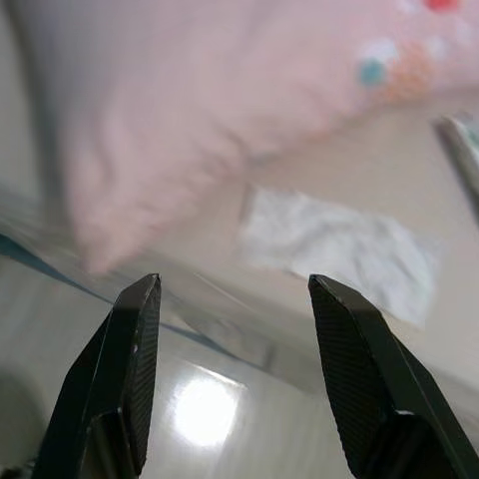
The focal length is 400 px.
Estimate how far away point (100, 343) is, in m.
0.08
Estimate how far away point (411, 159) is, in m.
0.43
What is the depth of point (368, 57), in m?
0.34
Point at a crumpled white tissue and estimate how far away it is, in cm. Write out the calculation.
Location: (336, 248)
Edges: (243, 212), (436, 283)
Apparent size = √((436 − 243)² + (283 − 212)²) = 206 px
Actual size ≈ 20.1 cm
Distance = focal length × actual size / apparent size = 400 × 20.1 / 206 = 39.0 cm
